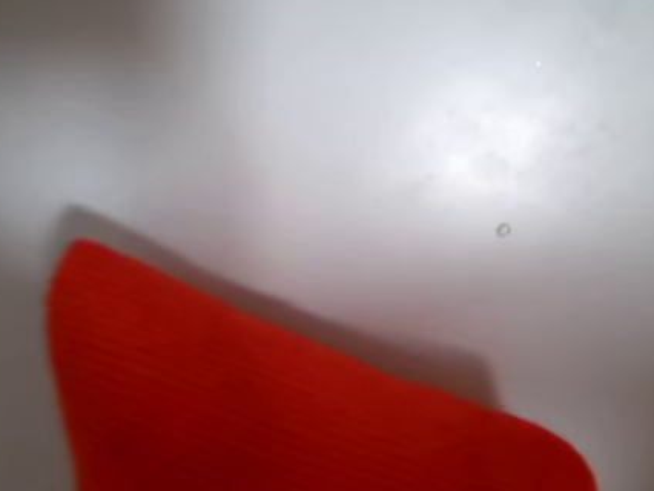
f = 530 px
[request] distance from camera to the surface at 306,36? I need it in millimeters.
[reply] 91 millimeters
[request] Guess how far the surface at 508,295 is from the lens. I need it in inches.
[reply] 4.6 inches
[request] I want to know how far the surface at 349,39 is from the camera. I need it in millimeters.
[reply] 92 millimeters
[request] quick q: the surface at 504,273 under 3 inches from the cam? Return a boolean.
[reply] false
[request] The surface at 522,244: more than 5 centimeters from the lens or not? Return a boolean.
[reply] true
